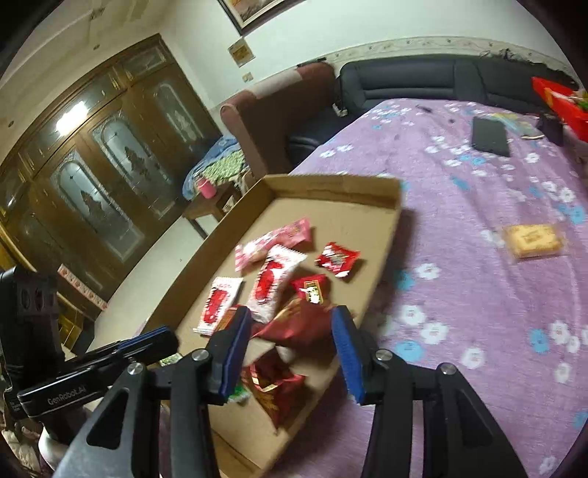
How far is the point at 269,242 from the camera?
24.1cm

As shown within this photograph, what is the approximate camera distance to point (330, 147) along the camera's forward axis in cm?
38.9

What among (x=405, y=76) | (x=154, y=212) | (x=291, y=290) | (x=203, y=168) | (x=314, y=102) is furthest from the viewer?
(x=154, y=212)

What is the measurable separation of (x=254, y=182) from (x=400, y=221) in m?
1.394

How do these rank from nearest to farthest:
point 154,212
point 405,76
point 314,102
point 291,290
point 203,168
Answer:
point 291,290, point 405,76, point 314,102, point 203,168, point 154,212

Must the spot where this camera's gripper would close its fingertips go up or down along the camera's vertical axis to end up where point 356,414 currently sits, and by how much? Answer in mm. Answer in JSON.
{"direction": "down", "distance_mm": 77}

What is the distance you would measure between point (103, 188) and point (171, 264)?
1.402 m

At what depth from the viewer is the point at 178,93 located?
7.273 ft

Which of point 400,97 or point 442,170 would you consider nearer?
point 442,170

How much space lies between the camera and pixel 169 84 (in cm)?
208.0

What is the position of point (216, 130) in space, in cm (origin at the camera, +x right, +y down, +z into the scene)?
(-106.9, -178.5, 281.8)

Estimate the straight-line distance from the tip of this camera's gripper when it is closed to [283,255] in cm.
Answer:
9.3

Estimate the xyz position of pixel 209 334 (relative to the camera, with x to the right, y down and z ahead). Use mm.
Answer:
(-81, 81, 208)

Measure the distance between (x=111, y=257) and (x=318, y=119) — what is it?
2.819 meters

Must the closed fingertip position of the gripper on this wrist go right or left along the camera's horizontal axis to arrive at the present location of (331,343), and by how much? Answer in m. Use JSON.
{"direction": "right", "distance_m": 0.032}

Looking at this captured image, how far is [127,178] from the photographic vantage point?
2165mm

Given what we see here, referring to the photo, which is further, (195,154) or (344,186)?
(195,154)

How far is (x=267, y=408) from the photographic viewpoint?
124 millimetres

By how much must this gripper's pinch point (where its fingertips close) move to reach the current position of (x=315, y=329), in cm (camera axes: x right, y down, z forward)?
(1.7, 1.8, 2.7)

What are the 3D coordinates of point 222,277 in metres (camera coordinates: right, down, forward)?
(-0.078, 0.028, 0.253)

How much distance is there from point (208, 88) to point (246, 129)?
7.043ft

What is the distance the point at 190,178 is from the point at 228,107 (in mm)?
1384

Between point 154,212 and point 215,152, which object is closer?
point 215,152

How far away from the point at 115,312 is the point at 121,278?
0.576m

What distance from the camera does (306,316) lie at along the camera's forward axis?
155 mm

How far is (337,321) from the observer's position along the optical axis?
0.105 m

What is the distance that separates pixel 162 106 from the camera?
215.0 cm
